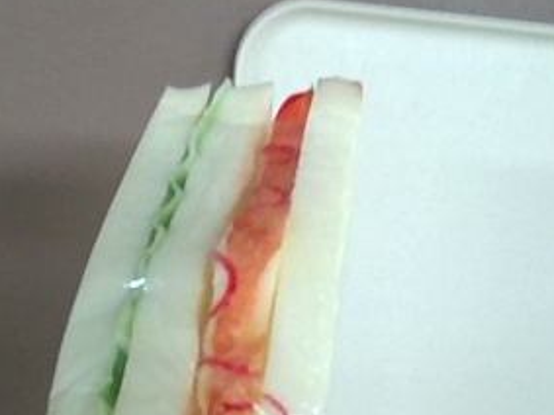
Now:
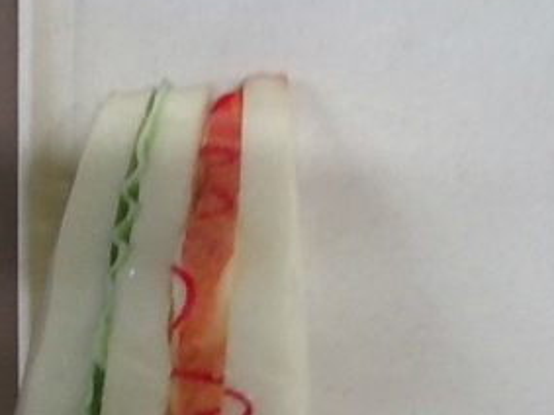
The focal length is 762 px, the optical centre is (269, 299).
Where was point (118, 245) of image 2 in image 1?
moved
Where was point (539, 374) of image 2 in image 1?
[483, 270]
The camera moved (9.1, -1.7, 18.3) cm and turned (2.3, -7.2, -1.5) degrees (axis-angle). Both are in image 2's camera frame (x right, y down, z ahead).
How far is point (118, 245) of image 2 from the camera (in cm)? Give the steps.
Same point in image 1: it moved, so can't triangulate
Depth by eye: about 15.4 cm
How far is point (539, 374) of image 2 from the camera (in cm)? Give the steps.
Same point in image 1: (483, 270)
Lens distortion: small
Without the rotation = (483, 270) rotated by (-2.3, 7.2, 1.5) degrees = (591, 307)
Shift in y = 307 - 374 = -67 px
Pixels from centre = 307 - 299 = 8 px
Depth = (focal length * move down - pixels from centre * move ahead) / shift = (762 * (-1.7) - 8 * 18.3) / (-67) = (-1295.4 - 146.4) / (-67) = -1441.8 / (-67) = 21.5 cm
